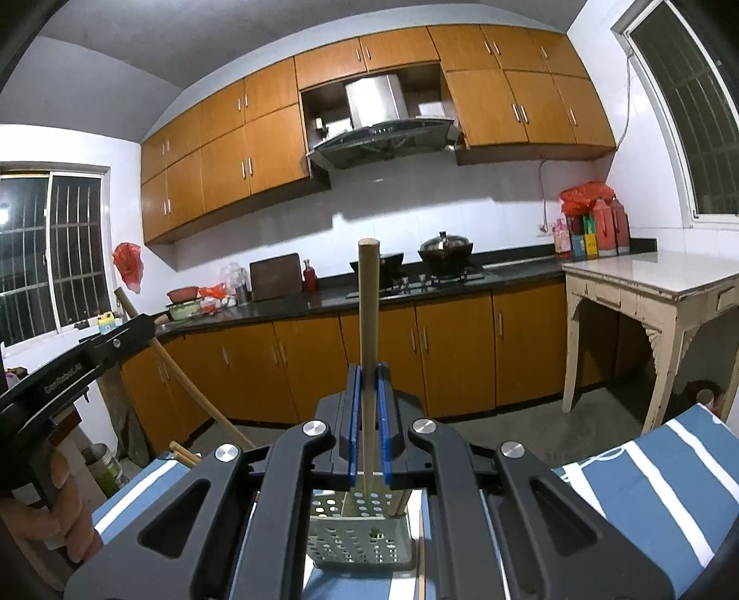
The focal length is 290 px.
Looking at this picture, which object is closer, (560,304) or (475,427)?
(560,304)

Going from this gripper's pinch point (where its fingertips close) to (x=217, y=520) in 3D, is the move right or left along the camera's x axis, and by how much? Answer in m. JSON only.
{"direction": "left", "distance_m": 0.034}

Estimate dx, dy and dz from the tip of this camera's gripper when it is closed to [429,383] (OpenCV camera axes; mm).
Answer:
(312, 397, 1287)

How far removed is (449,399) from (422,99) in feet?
6.514

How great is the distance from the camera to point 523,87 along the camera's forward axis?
118.2 centimetres

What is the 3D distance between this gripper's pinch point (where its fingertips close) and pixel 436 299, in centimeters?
124.4

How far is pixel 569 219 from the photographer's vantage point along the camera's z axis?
152.7 cm

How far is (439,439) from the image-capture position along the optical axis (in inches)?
2.81

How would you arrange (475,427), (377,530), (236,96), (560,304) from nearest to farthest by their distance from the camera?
(377,530)
(560,304)
(475,427)
(236,96)

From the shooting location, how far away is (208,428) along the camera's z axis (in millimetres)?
1693

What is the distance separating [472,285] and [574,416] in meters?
0.934

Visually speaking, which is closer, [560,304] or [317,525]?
[317,525]

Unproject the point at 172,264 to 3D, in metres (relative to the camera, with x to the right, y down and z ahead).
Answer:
(-1.856, -0.335, 2.214)

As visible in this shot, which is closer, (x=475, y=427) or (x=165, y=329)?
(x=475, y=427)

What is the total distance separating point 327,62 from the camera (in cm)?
135.3

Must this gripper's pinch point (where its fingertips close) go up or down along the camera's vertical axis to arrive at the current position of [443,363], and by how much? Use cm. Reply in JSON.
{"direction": "down", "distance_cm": 28.7}

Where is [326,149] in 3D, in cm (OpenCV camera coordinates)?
(-24.1, -84.0, 143.1)

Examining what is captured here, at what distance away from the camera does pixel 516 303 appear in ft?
4.131

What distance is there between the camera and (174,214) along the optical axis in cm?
174.4

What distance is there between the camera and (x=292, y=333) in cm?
148.9

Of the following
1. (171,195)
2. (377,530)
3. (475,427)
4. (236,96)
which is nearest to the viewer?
(377,530)

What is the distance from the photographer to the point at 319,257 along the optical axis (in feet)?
6.493

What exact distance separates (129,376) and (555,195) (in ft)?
9.710

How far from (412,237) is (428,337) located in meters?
0.762

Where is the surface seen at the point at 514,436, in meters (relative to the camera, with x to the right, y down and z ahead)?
(0.728, 0.685, 1.176)

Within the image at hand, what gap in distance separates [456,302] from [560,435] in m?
0.879

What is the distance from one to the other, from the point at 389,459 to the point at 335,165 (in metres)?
1.939
